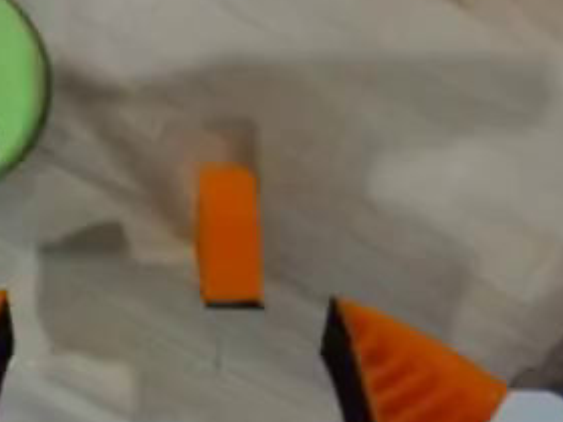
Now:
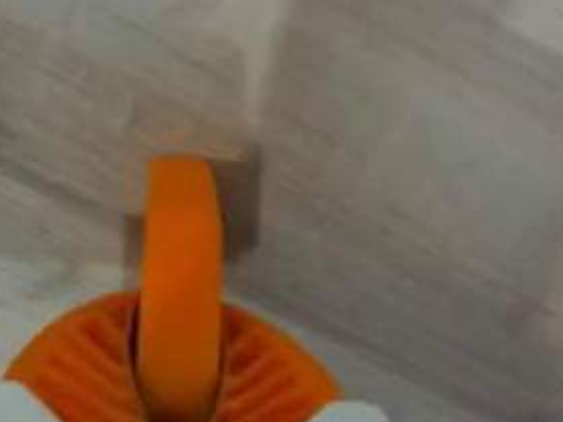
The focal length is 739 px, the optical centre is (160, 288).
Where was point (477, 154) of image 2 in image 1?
[408, 154]
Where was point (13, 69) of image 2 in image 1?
[79, 91]
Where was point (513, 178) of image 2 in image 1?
[435, 171]
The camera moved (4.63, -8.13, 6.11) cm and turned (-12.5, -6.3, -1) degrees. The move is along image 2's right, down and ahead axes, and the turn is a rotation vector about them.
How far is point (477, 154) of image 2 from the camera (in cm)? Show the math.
Same point in image 1: (408, 154)
Lens distortion: small
With the camera's turn undone = (408, 154) rotated by (12.5, 6.3, 1) degrees = (528, -28)
Shift in y = -28 - 154 = -182 px
Pixels from centre = -28 - 288 = -316 px
Depth = (focal length * move down - pixels from centre * move ahead) / shift = (739 * (-8.13) - (-316) * 6.11) / (-182) = (-6008.07 - (-1930.76)) / (-182) = -4077.31 / (-182) = 22.4 cm
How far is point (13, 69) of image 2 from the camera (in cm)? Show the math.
Same point in image 1: (79, 91)
Lens distortion: small
With the camera's turn undone = (79, 91) rotated by (12.5, 6.3, 1) degrees = (163, -95)
Shift in y = -95 - 69 = -164 px
Pixels from centre = -95 - 288 = -383 px
Depth = (focal length * move down - pixels from centre * move ahead) / shift = (739 * (-8.13) - (-383) * 6.11) / (-164) = (-6008.07 - (-2340.13)) / (-164) = -3667.94 / (-164) = 22.4 cm
